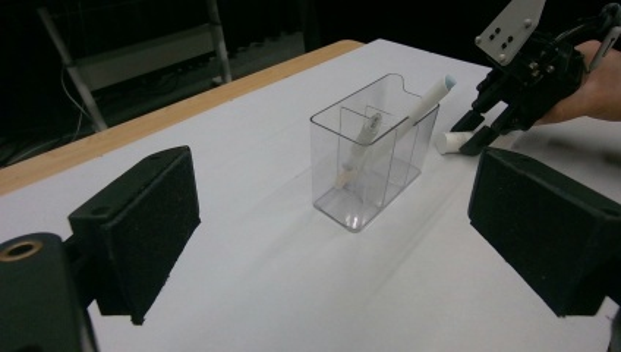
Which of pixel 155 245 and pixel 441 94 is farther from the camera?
pixel 441 94

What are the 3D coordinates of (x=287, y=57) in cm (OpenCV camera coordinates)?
(-17.7, -91.3, 245.2)

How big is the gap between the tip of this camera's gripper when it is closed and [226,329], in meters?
0.18

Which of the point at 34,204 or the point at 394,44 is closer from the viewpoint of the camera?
the point at 34,204

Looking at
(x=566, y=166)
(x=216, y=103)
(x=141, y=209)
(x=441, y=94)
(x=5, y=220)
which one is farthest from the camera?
(x=216, y=103)

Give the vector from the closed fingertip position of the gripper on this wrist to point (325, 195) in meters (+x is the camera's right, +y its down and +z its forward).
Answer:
(0.005, 0.017, 0.195)

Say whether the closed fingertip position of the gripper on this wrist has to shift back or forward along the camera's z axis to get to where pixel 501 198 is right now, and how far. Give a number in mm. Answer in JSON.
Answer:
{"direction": "back", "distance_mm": 25}

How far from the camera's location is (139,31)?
1819 mm

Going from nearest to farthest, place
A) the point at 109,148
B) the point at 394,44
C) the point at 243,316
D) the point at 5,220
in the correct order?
the point at 243,316 → the point at 5,220 → the point at 109,148 → the point at 394,44

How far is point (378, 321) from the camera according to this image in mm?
239

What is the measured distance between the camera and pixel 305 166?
1.249ft

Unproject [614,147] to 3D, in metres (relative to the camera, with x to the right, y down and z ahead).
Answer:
(0.376, -0.036, 0.391)

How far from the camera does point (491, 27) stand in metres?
0.32

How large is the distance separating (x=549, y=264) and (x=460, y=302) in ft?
0.66

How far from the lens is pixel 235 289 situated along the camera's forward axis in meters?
0.26

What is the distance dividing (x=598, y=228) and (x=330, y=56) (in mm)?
678

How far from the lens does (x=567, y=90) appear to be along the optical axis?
310 millimetres

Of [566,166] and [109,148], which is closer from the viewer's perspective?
[566,166]

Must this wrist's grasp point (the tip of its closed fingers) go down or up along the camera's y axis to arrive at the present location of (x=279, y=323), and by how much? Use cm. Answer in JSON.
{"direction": "down", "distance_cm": 11.0}

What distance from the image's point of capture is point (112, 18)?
1.69 m

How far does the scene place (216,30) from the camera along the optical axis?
5.703 ft

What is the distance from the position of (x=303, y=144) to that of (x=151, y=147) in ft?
0.67

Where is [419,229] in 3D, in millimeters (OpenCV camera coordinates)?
(105, 51, 305)

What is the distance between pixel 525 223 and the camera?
79 millimetres

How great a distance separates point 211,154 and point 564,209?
0.39m

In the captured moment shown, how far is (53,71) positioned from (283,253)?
176.1 cm

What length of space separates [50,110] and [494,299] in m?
1.99
